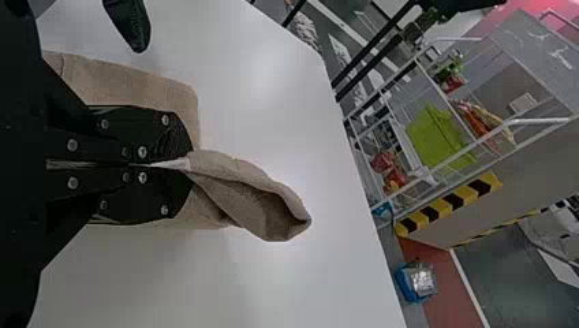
<question>Is the point at (492, 305) out past 5.3 meters from the camera? Yes or no?</question>
<answer>No.</answer>
<question>The point at (504, 299) — depth, in meters? Just the number.</question>
<answer>2.95</answer>
<question>So how far is the point at (492, 305) from the point at (100, 149), in meters? Just the number.</question>
<answer>3.48</answer>
<question>between the point at (393, 201) and the point at (221, 107) which is further from camera</question>
<answer>point at (393, 201)</answer>
<question>Next, the distance between the point at (504, 299) and the point at (329, 107). [meters] Just the number.</question>
<answer>3.34</answer>
<question>How far does the point at (329, 107) lie from the point of view of this shot, in meters? Just the number.</question>
<answer>0.78</answer>
<question>Ranking the point at (508, 278) and the point at (100, 149) by distance from the camera, which comes out farther?</question>
<answer>point at (508, 278)</answer>
